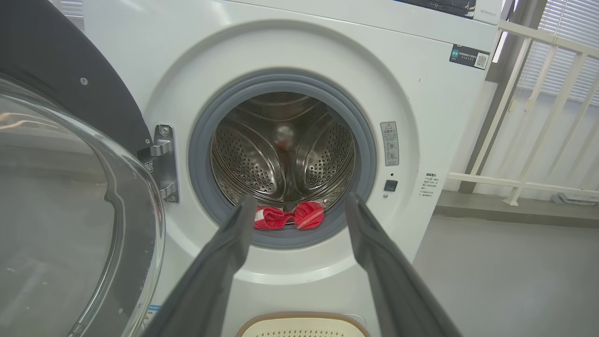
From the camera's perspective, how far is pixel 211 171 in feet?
1.318

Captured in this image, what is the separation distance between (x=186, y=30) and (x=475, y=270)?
4.473ft

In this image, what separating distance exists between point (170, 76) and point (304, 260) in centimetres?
41.8

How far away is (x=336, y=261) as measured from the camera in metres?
0.488

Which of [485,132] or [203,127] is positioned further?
[485,132]

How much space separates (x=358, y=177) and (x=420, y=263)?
31.95 inches

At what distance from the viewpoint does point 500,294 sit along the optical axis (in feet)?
2.983

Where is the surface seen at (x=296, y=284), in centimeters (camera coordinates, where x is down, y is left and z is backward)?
(23.2, 0.7, -50.0)

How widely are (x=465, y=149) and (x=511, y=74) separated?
0.452m

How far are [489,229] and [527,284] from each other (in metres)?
0.386

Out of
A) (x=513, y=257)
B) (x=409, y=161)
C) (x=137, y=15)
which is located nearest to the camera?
(x=137, y=15)

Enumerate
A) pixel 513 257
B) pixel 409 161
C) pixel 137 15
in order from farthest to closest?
pixel 513 257 > pixel 409 161 > pixel 137 15

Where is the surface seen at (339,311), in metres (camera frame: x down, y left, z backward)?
(0.312, -0.093, -0.530)

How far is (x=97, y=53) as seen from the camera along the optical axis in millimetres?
224

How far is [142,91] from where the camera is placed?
0.321m

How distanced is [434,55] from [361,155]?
18.7 cm

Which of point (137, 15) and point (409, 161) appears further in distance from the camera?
point (409, 161)

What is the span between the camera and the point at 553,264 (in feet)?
3.549

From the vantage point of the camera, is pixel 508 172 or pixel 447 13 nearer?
pixel 447 13

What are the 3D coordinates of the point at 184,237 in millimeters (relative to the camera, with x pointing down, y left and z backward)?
(115, 228, -445)

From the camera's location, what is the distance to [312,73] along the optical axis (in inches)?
13.81

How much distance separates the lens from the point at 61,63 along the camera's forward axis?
0.192 metres

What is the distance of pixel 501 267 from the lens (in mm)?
1063
